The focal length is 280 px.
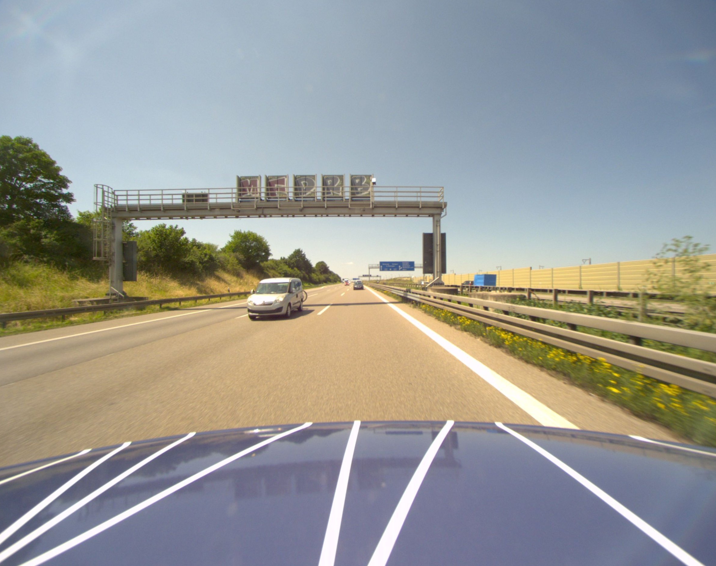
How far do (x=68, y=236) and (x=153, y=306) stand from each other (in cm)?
903

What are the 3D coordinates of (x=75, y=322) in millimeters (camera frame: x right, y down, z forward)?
(-13064, 1823, 12660)

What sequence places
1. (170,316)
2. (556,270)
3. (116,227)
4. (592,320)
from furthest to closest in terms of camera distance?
(556,270) → (116,227) → (170,316) → (592,320)

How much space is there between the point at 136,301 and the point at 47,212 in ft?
36.1

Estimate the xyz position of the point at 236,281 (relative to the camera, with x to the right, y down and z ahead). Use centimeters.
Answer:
(-1808, -15, 4084)

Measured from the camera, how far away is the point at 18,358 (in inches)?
275

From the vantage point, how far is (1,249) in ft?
54.7

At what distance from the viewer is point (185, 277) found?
103 ft

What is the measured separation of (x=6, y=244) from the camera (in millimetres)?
16932

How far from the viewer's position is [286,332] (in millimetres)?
9186

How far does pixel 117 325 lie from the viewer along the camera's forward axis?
12254 millimetres

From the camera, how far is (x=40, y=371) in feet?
18.7

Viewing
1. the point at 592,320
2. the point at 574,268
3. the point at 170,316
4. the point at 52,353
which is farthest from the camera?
the point at 574,268

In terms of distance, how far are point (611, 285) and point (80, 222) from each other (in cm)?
5291

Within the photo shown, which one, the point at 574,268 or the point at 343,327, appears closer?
the point at 343,327

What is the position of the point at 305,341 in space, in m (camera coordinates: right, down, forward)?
(-1.48, 1.65, 7.76)

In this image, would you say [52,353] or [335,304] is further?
[335,304]

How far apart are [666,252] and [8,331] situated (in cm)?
1967

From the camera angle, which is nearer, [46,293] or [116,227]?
[46,293]

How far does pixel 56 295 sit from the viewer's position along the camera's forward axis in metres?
15.9

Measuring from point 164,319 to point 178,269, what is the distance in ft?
68.9

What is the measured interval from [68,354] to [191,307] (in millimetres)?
14123

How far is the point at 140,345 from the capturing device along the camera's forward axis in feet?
25.9
